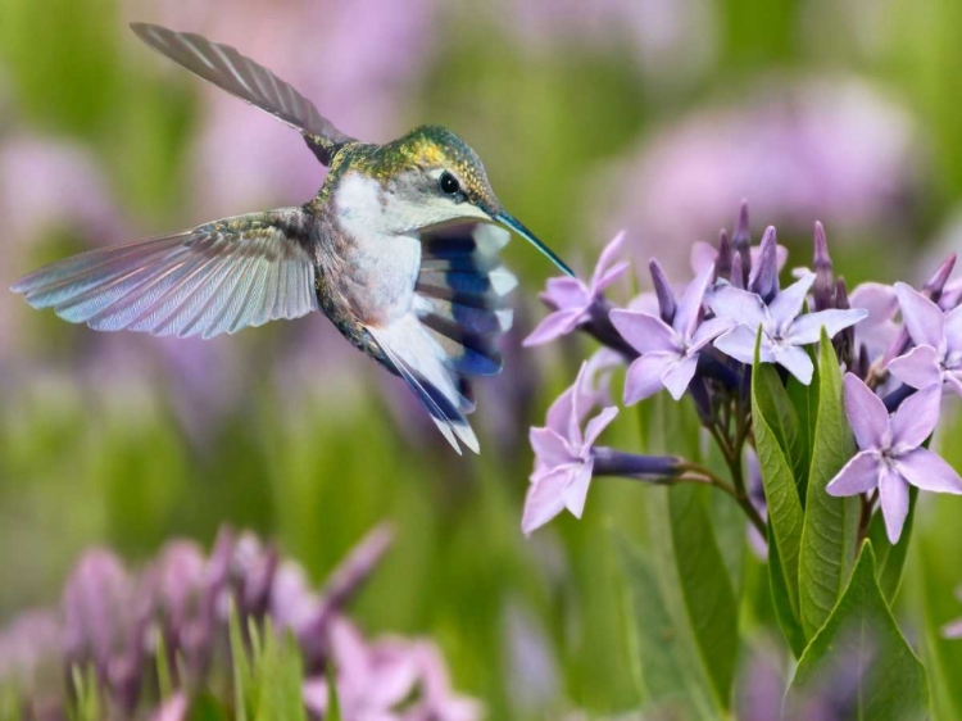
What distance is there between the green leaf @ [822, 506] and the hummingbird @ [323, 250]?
4.3 in
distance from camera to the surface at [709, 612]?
19.3 in
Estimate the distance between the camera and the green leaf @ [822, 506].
16.8 in
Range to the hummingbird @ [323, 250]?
14.7 in
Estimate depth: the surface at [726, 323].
16.5 in
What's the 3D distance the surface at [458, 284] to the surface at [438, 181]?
1.2 in
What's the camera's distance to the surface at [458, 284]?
15.4 in
